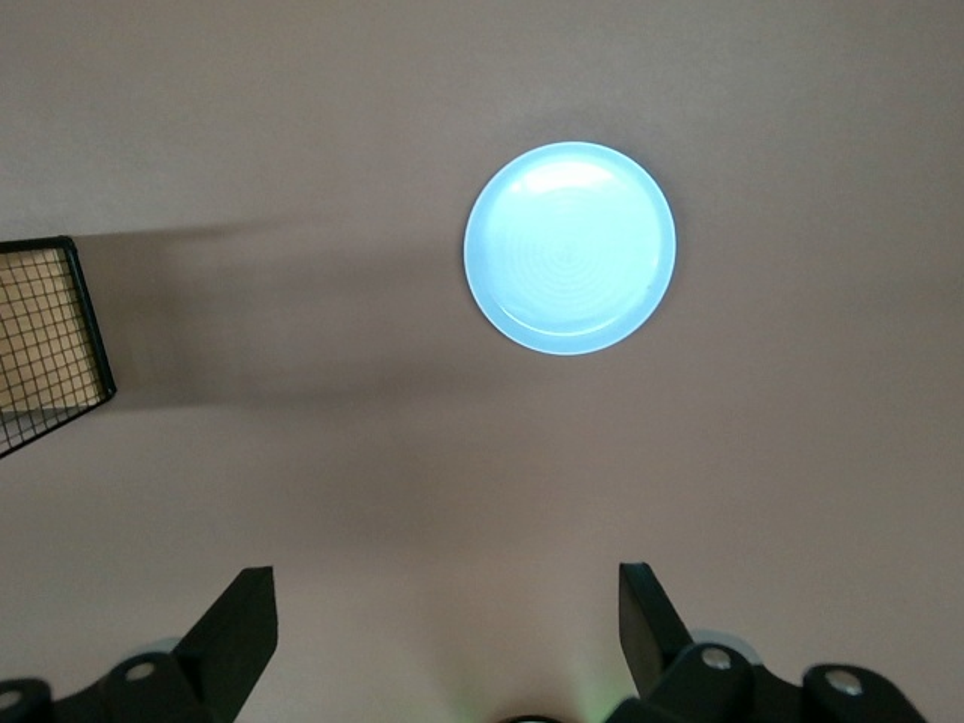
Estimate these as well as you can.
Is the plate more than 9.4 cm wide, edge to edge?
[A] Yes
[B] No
A
